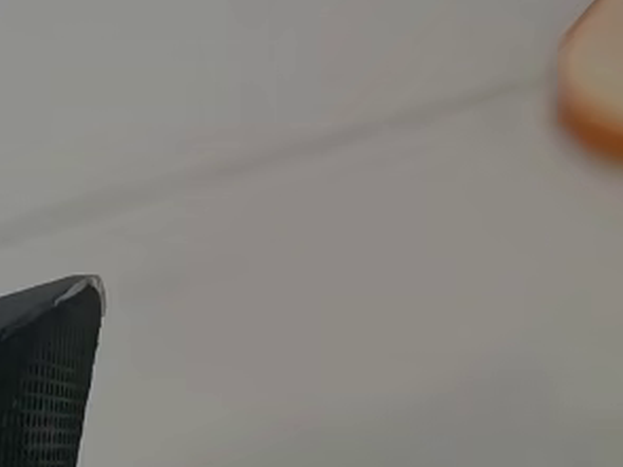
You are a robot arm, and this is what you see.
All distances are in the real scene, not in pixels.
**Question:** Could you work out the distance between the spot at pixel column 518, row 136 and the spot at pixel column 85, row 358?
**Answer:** ~133 millimetres.

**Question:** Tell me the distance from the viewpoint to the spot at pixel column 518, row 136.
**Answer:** ~199 millimetres.

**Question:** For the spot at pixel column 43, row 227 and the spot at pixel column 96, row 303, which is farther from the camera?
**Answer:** The spot at pixel column 43, row 227.

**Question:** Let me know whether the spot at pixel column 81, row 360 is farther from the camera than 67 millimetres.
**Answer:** Yes.

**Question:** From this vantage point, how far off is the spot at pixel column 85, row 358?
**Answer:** ~96 millimetres.

